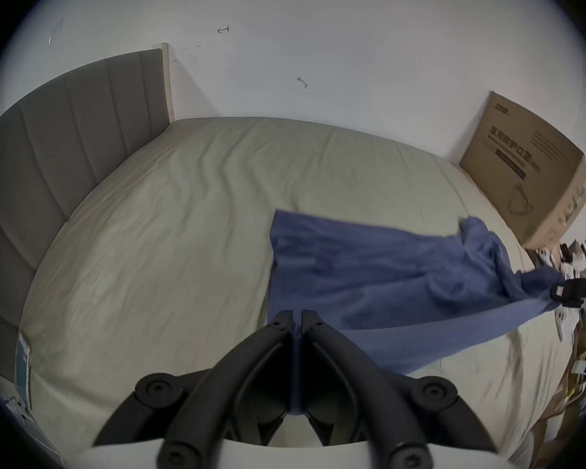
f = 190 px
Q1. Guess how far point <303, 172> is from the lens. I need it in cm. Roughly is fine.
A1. 42 centimeters

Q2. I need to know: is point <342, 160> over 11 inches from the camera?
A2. yes

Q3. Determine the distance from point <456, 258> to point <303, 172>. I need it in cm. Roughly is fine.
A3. 38 centimeters

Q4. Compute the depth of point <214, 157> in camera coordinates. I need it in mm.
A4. 437 millimeters

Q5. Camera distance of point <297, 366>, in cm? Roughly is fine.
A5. 8 centimeters

